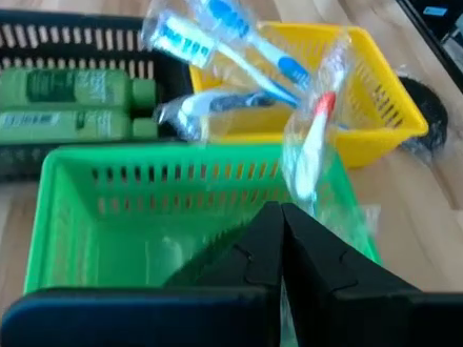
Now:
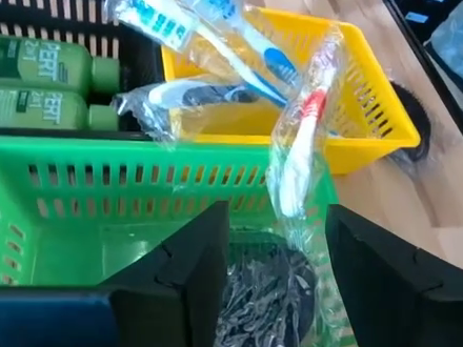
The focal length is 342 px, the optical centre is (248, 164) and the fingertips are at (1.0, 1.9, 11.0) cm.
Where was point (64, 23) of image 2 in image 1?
[108, 54]
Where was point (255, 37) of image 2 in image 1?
[269, 49]
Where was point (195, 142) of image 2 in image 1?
[221, 143]
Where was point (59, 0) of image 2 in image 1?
[103, 35]
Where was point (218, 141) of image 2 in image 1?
[241, 140]
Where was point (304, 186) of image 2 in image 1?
[315, 174]
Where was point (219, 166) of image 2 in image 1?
[244, 162]
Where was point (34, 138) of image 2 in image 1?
[95, 147]
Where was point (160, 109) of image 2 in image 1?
[191, 117]
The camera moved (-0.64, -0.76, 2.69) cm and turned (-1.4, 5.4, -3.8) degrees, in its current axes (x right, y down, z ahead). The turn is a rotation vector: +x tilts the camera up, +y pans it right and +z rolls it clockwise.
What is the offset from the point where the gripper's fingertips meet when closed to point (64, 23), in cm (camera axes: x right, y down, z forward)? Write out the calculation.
Same point in image 1: (108, 54)
Lens distortion: small
Corrected for the turn = (108, 54) rotated by (1.4, -5.4, 3.8) degrees = (76, 29)
Parallax in x = 76 - 64 = 12 px
Pixels from centre = 76 - 248 = -172 px
Depth = (focal length × move right - pixels from centre × move ahead) / parallax = (342 × (-0.64) - (-172) × 2.69) / 12 = (-218.88 - (-462.68)) / 12 = 243.8 / 12 = 20.3 cm
Right of the camera ≈ -11.0 cm
Down from the camera ≈ -8.5 cm
From the fingertips = (right, down, depth) - fingertips = (-11.0, -8.5, 20.3) - (1.0, 1.9, 11.0) = (-12.0, -10.4, 9.3) cm
Between the fingers? no
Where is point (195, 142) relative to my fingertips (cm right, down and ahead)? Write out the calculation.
Same point in image 1: (221, 143)
Lens distortion: small, but there's too little parallax to triangulate reliably
Depth ≈ 15.4 cm
Right of the camera = (x - centre x) × depth / focal length = (195 - 248) × 15.4 / 342 = -2.4 cm
Down from the camera = (y - centre y) × depth / focal length = (142 - 164) × 15.4 / 342 = -1.0 cm
From the fingertips = (right, down, depth) - fingertips = (-2.4, -1.0, 15.4) - (1.0, 1.9, 11.0) = (-3.4, -2.9, 4.4) cm
Between the fingers? no
